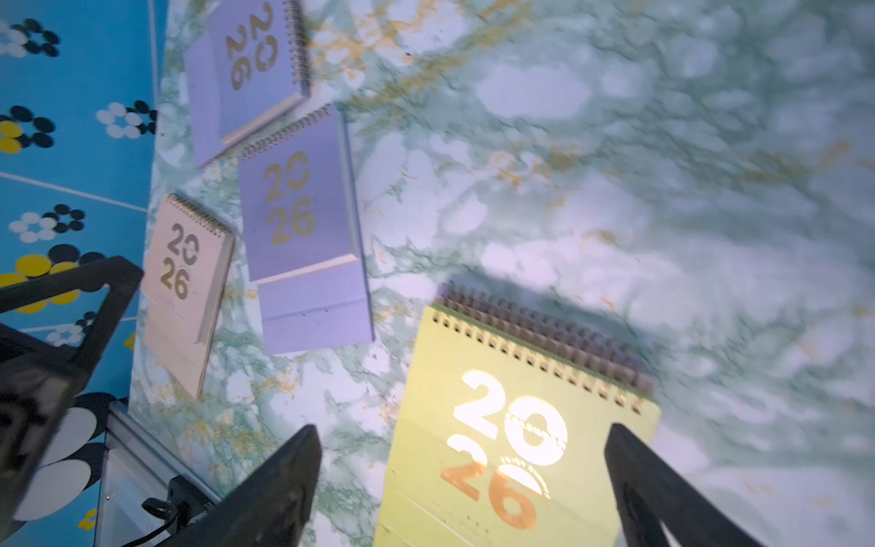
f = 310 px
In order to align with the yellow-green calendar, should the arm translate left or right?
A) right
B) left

A)

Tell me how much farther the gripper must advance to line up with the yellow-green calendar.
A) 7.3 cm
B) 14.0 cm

A)

